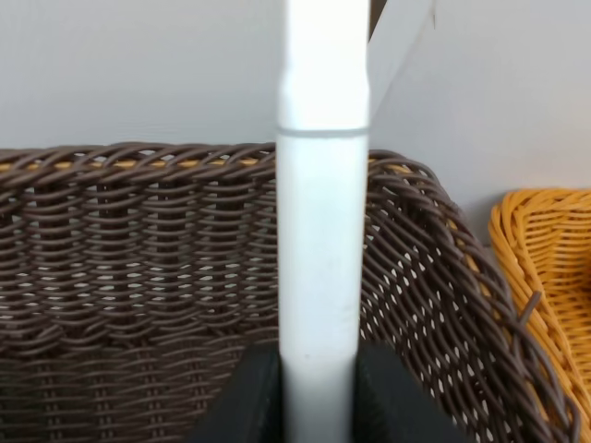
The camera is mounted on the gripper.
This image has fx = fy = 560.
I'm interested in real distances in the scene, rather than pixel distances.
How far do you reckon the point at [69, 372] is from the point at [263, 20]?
About 186 millimeters, straight-line.
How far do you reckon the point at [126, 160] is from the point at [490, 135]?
About 197 millimeters, straight-line.
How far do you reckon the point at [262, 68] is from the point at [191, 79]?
About 33 millimeters, straight-line.
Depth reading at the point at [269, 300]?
About 296 millimeters from the camera.
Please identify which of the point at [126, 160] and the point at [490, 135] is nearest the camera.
The point at [126, 160] is nearer.
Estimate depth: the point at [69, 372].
That's 271 millimeters.
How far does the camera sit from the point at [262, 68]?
About 258 millimeters.
